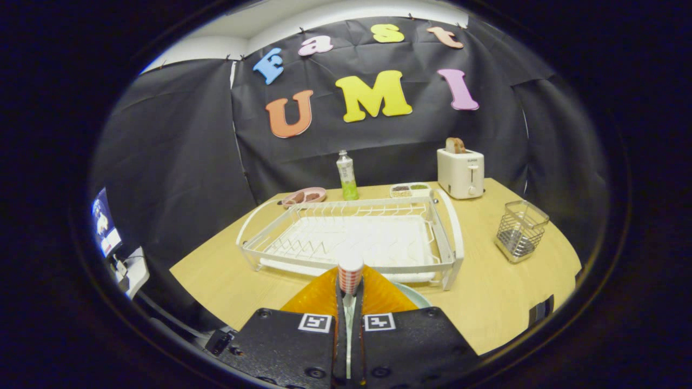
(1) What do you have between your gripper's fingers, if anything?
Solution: A red and white striped object
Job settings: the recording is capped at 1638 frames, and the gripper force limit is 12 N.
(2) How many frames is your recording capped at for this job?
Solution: The recording is capped at 1638 frames.
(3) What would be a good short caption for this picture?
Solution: Robot gripper facing a tabletop kitchen setup
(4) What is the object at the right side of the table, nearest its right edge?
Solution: It is a small metal wire basket.
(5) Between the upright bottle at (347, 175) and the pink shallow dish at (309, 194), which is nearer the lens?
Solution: the upright bottle
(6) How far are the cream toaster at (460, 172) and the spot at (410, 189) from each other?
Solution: about 22.5 cm
